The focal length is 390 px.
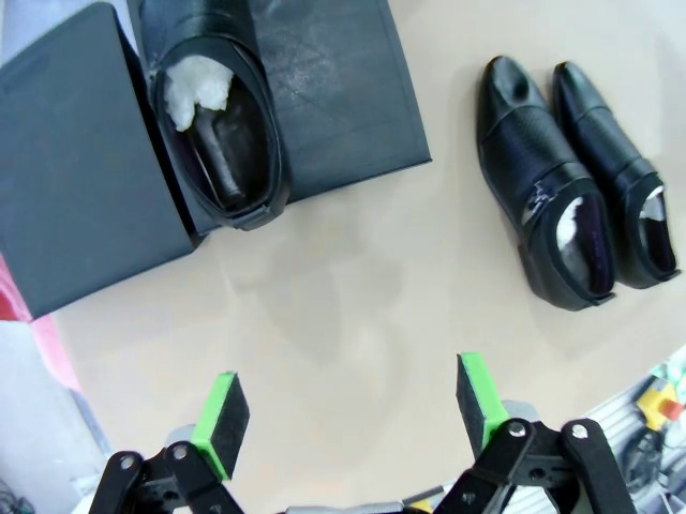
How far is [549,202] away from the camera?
0.314m

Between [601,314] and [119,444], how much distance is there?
629 mm

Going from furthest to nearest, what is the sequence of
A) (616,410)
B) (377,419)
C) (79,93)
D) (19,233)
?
(616,410), (377,419), (19,233), (79,93)

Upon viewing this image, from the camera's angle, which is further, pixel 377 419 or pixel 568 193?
pixel 377 419

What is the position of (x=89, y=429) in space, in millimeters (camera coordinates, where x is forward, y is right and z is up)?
(1312, -1103, -714)

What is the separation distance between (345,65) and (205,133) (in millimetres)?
125

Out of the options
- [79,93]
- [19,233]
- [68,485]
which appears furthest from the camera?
[68,485]

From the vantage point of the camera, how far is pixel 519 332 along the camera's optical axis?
0.408 meters

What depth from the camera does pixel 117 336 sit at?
382mm

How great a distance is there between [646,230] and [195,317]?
19.91 inches

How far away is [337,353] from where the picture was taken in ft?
1.306

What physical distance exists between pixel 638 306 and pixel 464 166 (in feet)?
1.031

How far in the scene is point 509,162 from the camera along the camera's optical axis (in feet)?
1.147

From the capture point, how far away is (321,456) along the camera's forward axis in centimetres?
40.8

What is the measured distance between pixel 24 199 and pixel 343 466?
1.464ft

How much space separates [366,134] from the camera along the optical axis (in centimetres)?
31.1

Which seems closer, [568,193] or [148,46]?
[148,46]

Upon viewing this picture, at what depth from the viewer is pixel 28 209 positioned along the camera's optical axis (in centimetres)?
28.0

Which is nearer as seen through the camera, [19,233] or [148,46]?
[148,46]

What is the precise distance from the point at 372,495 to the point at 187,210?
38.4 cm

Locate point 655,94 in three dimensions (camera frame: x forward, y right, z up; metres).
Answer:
(0.391, 0.447, 0.245)

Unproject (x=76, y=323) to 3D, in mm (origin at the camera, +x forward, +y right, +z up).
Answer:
(377, -316, -70)

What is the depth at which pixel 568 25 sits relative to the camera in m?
0.376
